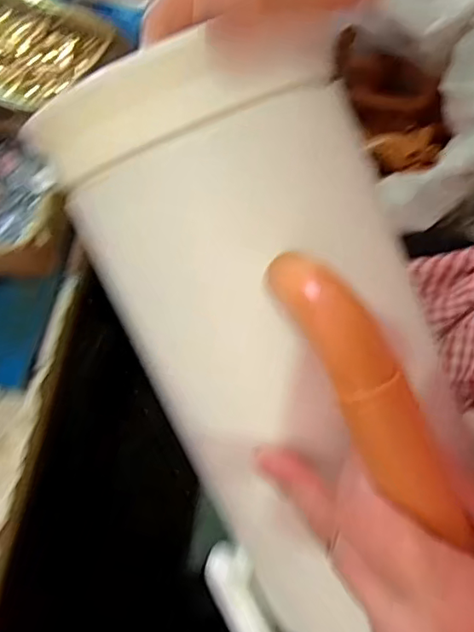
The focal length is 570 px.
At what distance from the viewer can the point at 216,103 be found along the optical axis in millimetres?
233

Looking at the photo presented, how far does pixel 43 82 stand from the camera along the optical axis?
0.419 m

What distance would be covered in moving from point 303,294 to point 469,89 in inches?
25.76

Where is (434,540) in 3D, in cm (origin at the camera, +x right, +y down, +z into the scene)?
(6.9, 7.6, 21.4)

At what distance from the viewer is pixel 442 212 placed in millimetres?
701

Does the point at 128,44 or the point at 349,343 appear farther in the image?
the point at 128,44

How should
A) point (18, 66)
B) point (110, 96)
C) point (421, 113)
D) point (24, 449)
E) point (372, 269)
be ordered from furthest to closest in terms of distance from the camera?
point (421, 113)
point (18, 66)
point (24, 449)
point (372, 269)
point (110, 96)

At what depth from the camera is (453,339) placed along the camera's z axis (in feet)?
1.438

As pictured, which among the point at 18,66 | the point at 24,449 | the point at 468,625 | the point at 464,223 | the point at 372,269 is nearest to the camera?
the point at 468,625

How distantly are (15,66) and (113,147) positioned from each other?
0.255 metres

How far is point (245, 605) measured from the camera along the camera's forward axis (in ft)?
1.196

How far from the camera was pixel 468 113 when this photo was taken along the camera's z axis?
736 mm

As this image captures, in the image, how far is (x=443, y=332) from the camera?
1.482ft

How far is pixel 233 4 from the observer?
21.4cm

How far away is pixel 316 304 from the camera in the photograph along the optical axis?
22.3 centimetres

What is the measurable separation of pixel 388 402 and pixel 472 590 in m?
0.064

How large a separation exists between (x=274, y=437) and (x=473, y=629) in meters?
0.109

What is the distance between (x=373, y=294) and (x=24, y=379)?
241 millimetres

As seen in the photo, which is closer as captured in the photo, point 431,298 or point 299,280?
point 299,280

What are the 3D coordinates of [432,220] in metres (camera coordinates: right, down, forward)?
(0.245, -0.123, 0.705)

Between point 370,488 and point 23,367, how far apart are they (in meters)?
0.264

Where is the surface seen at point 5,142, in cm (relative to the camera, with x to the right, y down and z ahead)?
(-17.3, -13.1, 40.6)
